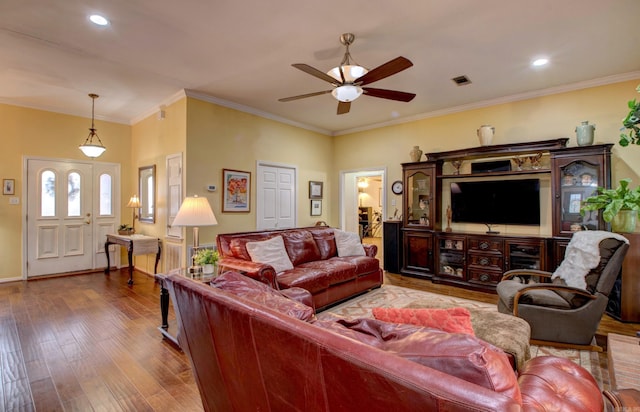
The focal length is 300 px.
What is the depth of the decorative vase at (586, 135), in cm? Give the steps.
Opposite edges: (585, 120), (585, 146)
Real span ~ 32.8 cm
Span in the image = 146 - 120 = 26 px
Depth = focal length * real span / span in the image = 300 * 32.8 / 26 = 378.5 cm
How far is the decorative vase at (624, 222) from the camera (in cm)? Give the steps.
Opposite edges: (610, 221), (638, 221)
Real span ~ 31.2 cm
Span in the image = 638 - 610 = 28 px
Depth = focal length * real span / span in the image = 300 * 31.2 / 28 = 334.3 cm
